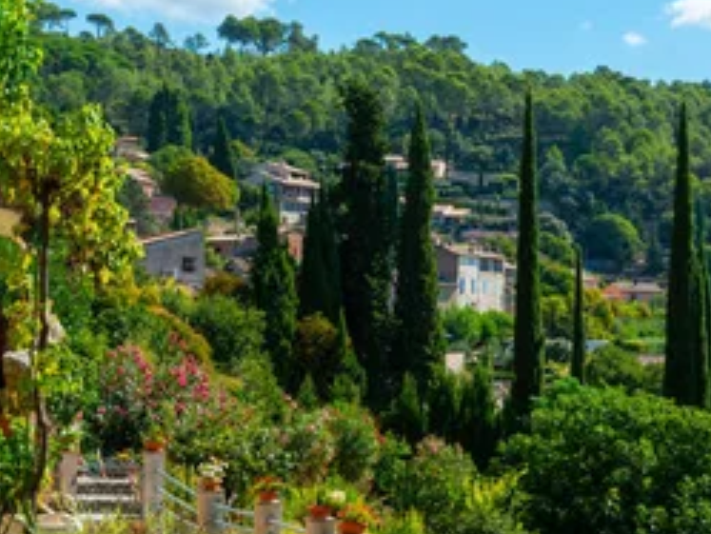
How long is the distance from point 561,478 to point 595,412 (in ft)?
3.95

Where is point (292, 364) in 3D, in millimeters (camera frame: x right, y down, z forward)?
(-1503, 2358, 35875)

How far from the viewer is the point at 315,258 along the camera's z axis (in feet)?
128

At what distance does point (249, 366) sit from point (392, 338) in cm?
1258

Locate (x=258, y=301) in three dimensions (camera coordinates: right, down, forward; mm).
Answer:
(-2426, 875, 37559)

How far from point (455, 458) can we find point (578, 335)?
757 inches

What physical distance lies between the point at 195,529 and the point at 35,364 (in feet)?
7.38

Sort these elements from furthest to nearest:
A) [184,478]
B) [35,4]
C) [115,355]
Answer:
1. [35,4]
2. [115,355]
3. [184,478]

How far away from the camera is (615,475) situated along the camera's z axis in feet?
75.1

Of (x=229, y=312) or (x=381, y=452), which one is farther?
(x=229, y=312)

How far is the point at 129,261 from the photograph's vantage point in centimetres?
1191

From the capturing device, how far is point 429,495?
69.4 ft

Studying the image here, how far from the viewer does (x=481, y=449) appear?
3665cm

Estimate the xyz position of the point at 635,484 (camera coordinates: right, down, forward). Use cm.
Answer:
(443, 345, 2296)

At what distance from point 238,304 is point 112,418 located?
65.0 ft

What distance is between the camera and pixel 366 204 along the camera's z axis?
132 feet

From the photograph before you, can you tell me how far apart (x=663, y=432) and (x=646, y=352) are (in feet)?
181

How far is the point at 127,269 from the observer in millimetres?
11963

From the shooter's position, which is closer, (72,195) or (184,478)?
(72,195)

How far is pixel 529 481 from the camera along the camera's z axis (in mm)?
23949

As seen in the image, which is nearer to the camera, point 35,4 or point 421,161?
point 35,4

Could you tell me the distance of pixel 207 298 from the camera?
118 feet

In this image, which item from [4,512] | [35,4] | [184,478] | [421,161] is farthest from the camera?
[421,161]
